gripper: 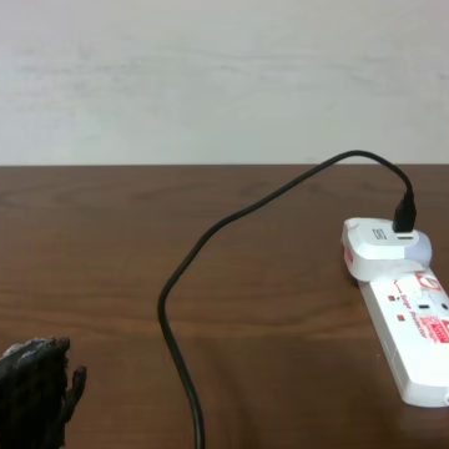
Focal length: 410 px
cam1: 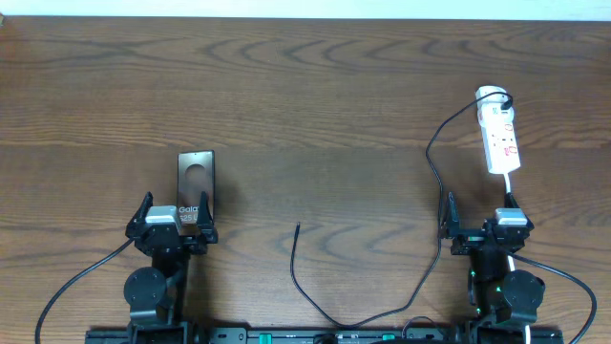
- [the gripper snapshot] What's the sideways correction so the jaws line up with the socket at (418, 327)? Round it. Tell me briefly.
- Roughly 12 cm to the right.
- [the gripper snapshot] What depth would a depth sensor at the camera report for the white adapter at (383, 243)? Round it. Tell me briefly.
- Maybe 34 cm.
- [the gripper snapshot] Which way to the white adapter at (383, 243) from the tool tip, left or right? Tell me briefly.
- Right for the white adapter at (383, 243).
